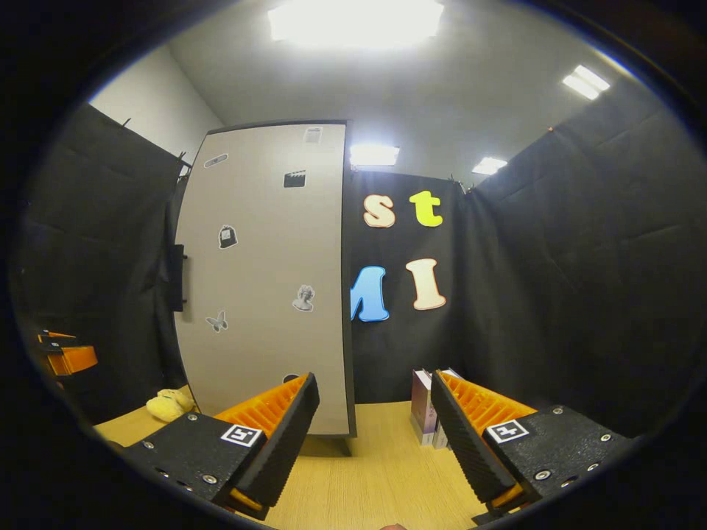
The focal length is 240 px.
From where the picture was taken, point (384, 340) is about 0.98 meters away.
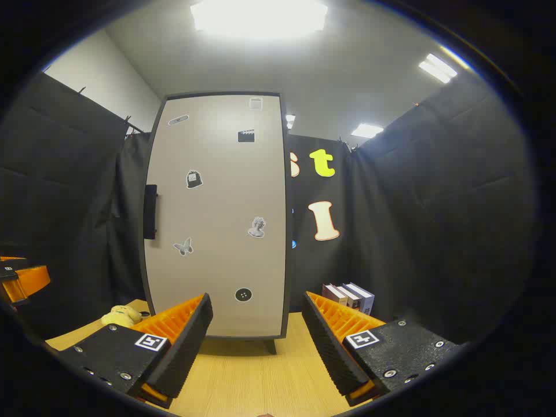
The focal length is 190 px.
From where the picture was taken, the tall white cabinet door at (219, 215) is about 0.41 meters away.
